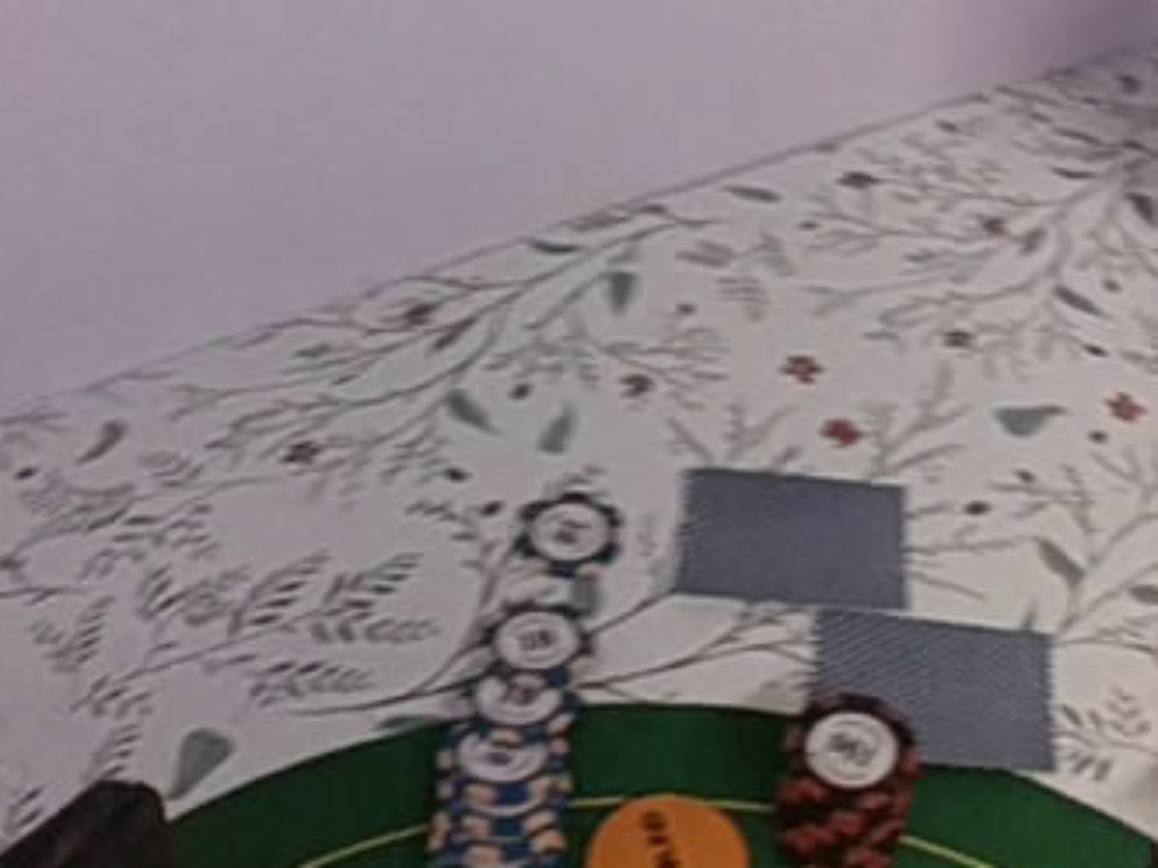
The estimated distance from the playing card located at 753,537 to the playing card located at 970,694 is ten centimetres.
